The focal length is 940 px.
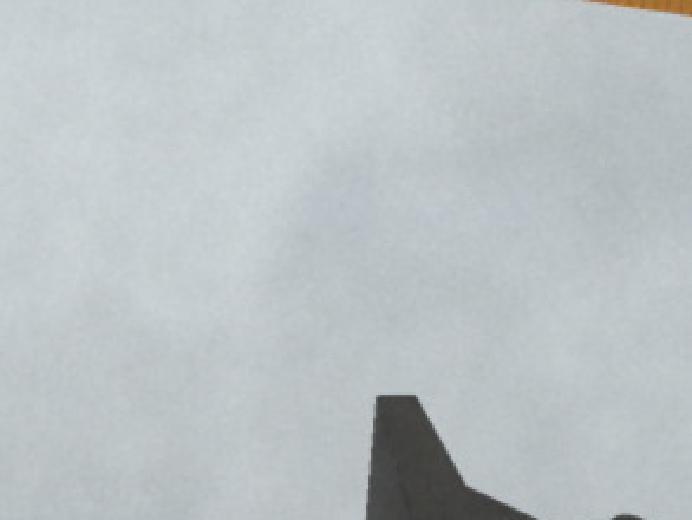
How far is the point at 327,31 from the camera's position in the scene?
193mm

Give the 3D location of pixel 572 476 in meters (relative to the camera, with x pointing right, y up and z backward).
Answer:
(0.047, -0.046, -0.215)

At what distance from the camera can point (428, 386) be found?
0.203 meters

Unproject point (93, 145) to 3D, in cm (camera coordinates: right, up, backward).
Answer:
(-4.9, 2.2, -17.9)

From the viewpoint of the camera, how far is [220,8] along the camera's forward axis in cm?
18.5

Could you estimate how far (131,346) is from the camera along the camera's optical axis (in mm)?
183

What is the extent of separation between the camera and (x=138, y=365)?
18.4cm

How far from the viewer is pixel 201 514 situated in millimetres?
189

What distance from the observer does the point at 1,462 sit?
0.176 m

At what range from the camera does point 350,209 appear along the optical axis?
0.196 meters

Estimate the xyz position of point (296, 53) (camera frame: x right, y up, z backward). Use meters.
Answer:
(-0.010, 0.042, -0.191)

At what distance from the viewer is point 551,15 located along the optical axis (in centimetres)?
20.8
